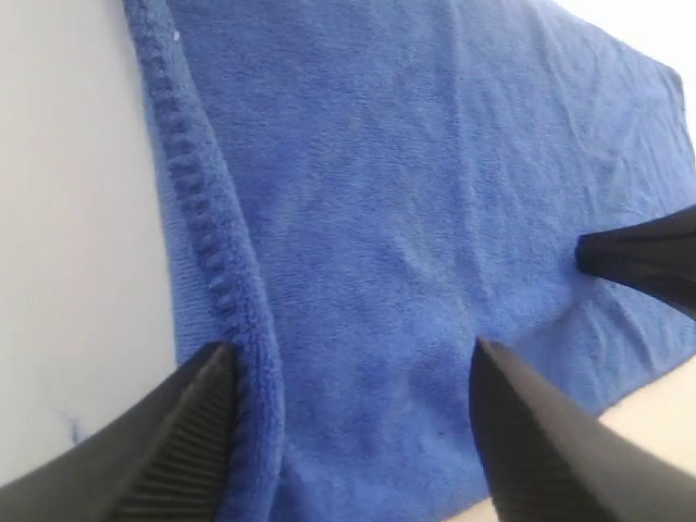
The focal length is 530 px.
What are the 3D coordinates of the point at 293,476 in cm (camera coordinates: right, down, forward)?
(-1.5, 6.9, 15.5)

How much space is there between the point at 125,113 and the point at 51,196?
0.032 metres

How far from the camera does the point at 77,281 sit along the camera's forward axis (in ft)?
0.420

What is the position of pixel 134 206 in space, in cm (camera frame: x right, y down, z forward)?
(-5.6, -0.8, 14.2)

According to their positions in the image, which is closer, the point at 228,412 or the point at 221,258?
the point at 228,412

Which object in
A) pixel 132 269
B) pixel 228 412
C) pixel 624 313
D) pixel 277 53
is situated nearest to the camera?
pixel 228 412

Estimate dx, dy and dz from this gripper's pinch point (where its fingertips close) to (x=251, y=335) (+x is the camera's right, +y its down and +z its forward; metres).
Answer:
(-0.026, -0.006, 0.021)

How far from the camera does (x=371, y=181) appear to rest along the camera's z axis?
0.211m

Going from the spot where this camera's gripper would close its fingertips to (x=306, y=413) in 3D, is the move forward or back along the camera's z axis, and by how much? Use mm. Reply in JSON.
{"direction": "forward", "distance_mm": 45}

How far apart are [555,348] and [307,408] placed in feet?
0.575

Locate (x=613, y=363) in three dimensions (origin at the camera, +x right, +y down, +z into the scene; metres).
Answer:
(0.170, 0.081, 0.343)

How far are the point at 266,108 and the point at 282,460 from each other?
111 mm

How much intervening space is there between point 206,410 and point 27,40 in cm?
10.2

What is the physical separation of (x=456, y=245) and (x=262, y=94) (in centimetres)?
11.2

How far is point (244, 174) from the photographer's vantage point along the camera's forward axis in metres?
0.168

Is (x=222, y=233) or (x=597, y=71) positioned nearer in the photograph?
(x=222, y=233)

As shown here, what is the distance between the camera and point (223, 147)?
165 millimetres

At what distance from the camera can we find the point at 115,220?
13.8 centimetres

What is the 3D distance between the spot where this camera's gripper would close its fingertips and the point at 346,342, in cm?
6.3

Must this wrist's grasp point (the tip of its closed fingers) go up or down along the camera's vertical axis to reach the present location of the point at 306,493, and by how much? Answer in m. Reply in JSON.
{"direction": "down", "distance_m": 0.042}

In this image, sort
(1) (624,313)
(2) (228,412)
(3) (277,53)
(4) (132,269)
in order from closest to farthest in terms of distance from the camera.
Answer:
(2) (228,412)
(4) (132,269)
(3) (277,53)
(1) (624,313)

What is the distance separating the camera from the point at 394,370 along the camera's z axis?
0.195 meters

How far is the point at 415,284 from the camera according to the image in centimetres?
21.6

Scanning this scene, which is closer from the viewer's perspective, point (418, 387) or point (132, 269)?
point (132, 269)

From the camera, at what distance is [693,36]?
751mm

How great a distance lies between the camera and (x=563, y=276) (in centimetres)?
30.9
